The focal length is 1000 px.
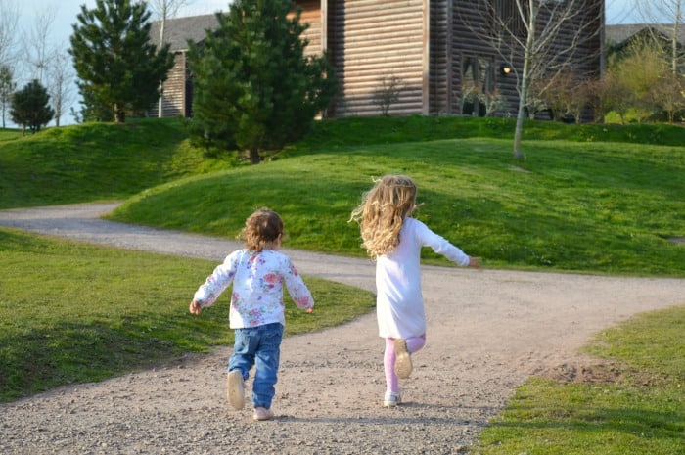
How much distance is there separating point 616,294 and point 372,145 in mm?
19406

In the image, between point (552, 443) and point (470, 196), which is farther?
point (470, 196)

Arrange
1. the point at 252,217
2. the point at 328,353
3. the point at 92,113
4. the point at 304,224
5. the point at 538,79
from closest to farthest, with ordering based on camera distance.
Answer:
1. the point at 252,217
2. the point at 328,353
3. the point at 304,224
4. the point at 538,79
5. the point at 92,113

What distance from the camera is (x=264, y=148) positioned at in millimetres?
33469

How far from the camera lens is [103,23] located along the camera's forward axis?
38.0m

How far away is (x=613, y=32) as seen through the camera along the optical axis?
226 feet

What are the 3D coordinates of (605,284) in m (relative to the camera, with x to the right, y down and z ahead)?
(4.38, 0.95, 16.64)

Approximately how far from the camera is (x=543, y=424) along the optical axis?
6.77m

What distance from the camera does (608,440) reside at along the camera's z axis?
6.30 m

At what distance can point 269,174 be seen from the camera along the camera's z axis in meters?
26.5

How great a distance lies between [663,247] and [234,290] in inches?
651

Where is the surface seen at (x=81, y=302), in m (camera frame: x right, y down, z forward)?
(-3.04, 0.88, 11.63)

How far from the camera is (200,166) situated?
3569 centimetres

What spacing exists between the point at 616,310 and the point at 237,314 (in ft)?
24.9

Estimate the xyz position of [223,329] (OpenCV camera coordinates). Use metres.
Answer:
(-1.36, 1.17, 11.43)

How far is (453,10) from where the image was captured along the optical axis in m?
38.5

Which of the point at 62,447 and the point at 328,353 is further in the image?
the point at 328,353

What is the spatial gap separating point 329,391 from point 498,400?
1.32 m

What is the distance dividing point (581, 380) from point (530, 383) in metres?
0.48

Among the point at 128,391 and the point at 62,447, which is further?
the point at 128,391

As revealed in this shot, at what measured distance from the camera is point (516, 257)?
20094 millimetres

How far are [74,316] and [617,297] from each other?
26.7 ft

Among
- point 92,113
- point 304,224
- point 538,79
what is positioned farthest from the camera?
point 92,113
